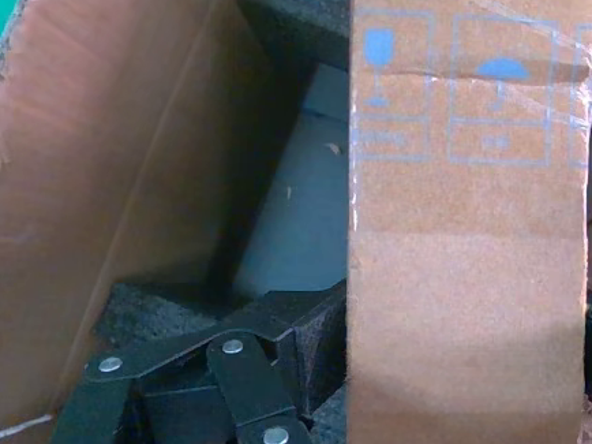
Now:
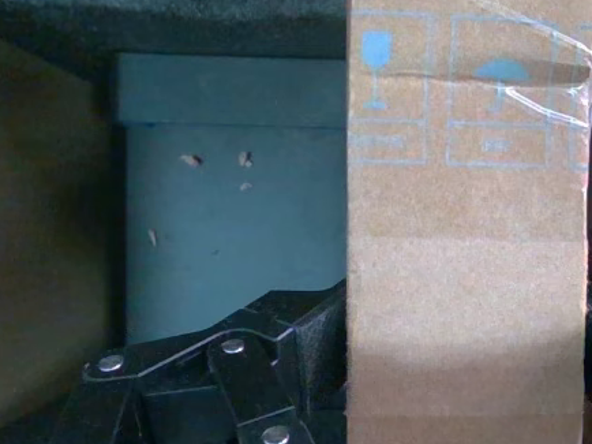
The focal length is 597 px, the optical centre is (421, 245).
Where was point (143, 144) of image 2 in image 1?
[310, 127]
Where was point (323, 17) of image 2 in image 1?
hidden
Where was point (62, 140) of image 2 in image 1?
[253, 105]
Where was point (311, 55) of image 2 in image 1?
hidden
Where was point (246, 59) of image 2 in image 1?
hidden
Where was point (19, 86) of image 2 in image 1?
[250, 62]
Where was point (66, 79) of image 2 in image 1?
[271, 67]
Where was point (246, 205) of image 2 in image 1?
hidden
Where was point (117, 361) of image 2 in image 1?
on the gripper
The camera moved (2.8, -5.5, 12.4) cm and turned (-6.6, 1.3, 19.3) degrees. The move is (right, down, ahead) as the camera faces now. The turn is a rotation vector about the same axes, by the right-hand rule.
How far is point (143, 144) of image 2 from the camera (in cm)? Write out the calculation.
Match in image 1: (310, 127)
Lens distortion: small
Without the rotation = (310, 127) rotated by (6.6, -1.3, -19.3) degrees = (248, 102)
Disparity in x = 248 − 143 = 105 px
Pixels from centre = 248 − 421 = -173 px
Depth = (focal length × move right − pixels from centre × move ahead) ÷ disparity = (597 × 2.8 − (-173) × 12.4) ÷ 105 = (1671.6 − (-2145.2)) ÷ 105 = 3816.8 ÷ 105 = 36.4 cm
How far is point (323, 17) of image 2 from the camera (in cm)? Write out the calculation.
Match in image 1: hidden, so can't triangulate
Depth ≈ 27.9 cm
